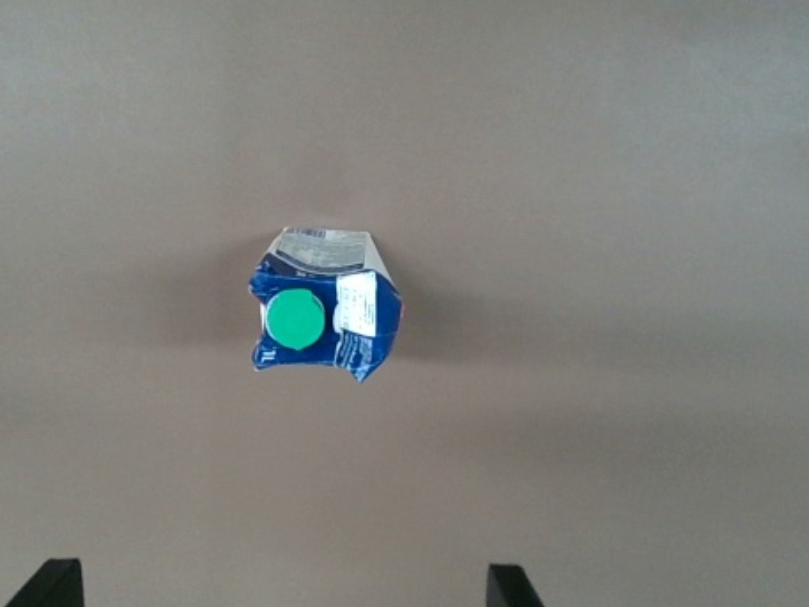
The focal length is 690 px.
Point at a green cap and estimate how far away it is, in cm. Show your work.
Position in the image: (294, 312)
Opposite edges: (295, 289), (295, 349)
Apparent span = 349 − 289 = 60 px
Real span ≈ 3.3 cm
Depth = focal length × real span ÷ apparent span = 690 × 3.3 ÷ 60 = 38.0 cm
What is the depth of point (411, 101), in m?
0.53
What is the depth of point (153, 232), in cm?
55.5
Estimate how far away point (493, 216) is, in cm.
54.7
